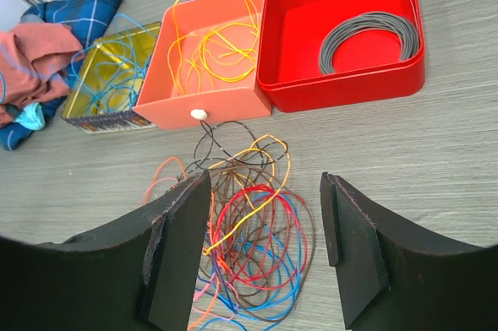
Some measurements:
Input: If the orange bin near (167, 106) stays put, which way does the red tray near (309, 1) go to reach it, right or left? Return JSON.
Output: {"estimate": "left"}
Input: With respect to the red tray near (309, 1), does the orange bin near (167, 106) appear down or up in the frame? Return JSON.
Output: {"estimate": "down"}
